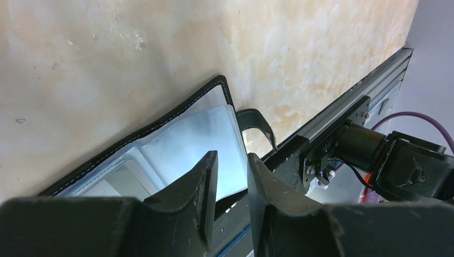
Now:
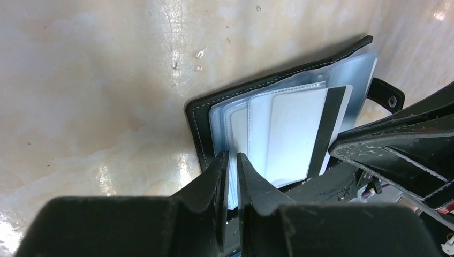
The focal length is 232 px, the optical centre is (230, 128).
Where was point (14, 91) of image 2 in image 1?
out of view
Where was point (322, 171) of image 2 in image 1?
hidden
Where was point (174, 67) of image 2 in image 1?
out of view
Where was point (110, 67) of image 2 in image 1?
out of view
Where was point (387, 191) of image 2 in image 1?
[343, 173]
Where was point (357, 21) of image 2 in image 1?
[196, 62]
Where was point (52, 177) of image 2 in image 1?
out of view
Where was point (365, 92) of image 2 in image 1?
[237, 127]
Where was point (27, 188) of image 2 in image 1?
out of view
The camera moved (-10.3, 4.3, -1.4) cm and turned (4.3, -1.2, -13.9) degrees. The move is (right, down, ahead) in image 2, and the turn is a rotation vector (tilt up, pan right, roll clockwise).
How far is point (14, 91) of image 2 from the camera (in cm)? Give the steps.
Same point in image 1: out of view, so can't triangulate
Depth by eye ≈ 8.0 cm
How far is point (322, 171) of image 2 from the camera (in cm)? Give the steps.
Same point in image 1: hidden, so can't triangulate
Depth by eye ≈ 19.3 cm
